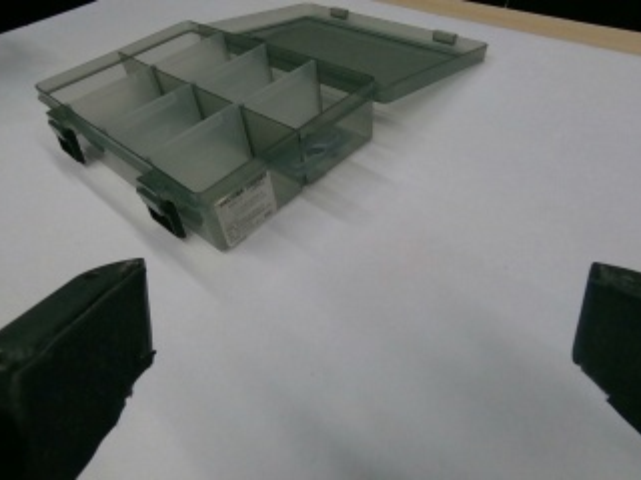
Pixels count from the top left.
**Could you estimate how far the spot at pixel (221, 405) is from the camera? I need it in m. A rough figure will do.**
I'd estimate 0.17m.

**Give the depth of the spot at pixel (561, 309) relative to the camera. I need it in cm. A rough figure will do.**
Depth: 18cm.

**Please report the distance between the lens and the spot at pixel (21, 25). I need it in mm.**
Roughly 540mm.

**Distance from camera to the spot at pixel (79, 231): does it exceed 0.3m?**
No

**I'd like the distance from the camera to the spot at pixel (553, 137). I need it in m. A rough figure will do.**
Somewhere near 0.26m.

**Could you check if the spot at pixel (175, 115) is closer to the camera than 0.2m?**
No

